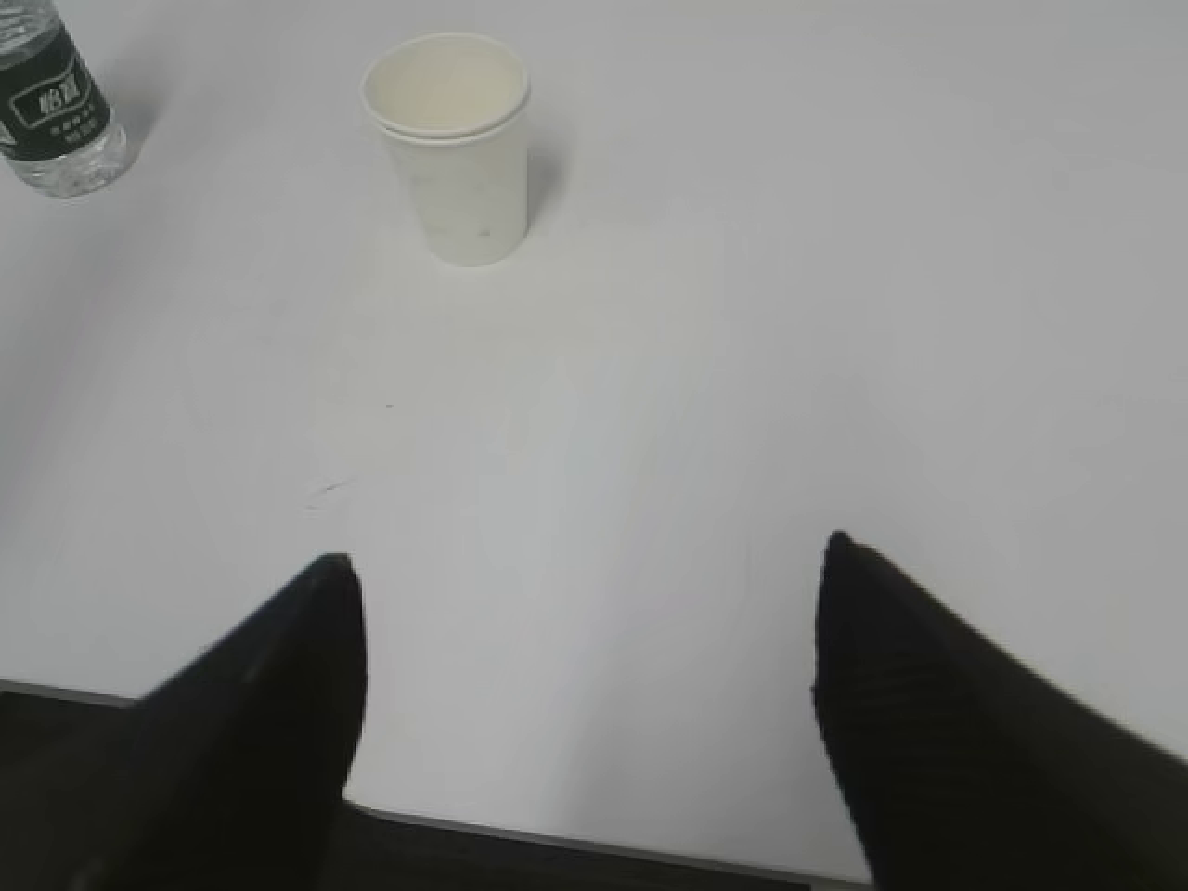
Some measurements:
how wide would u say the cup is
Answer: 6.2 centimeters.
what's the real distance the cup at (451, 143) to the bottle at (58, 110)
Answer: 22.7 centimeters.
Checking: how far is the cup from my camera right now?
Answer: 38.4 centimeters.
